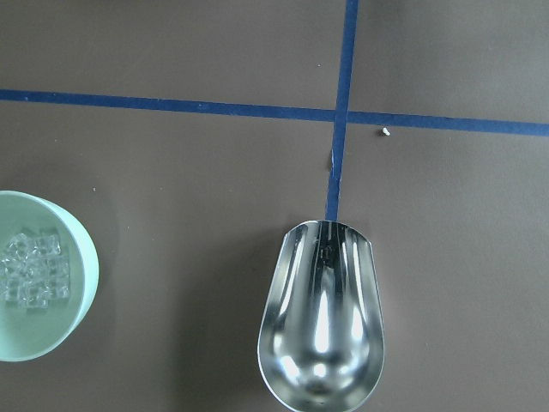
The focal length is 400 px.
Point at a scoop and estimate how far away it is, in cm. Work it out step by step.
Position in the image: (321, 348)
Endpoints: (263, 316), (381, 316)
Size in the image = 381 - 263 = 118 px
Actual size ≈ 9.3 cm
Distance from the camera = focal length · actual size / size in the image = 400 · 9.3 / 118 = 31.5 cm
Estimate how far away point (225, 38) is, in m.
0.343
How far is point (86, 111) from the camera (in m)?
0.359
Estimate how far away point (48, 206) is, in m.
0.315
